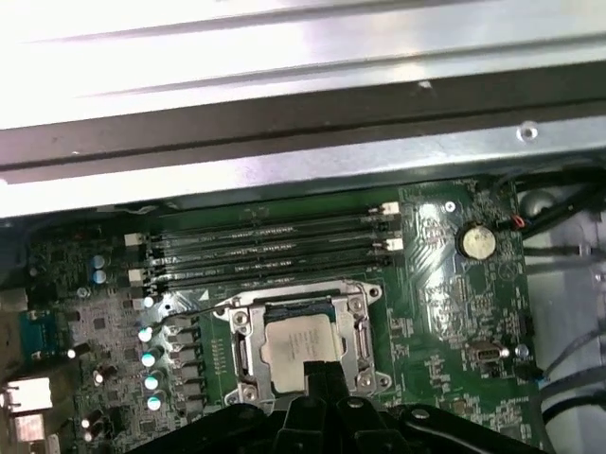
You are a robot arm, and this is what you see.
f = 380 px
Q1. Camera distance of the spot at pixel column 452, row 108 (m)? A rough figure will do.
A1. 0.08 meters

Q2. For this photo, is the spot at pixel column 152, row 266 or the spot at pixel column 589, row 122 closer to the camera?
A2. the spot at pixel column 589, row 122

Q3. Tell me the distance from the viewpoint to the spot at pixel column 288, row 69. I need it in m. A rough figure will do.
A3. 0.25 meters

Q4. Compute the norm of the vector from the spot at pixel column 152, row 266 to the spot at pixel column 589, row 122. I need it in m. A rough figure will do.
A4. 0.21 meters

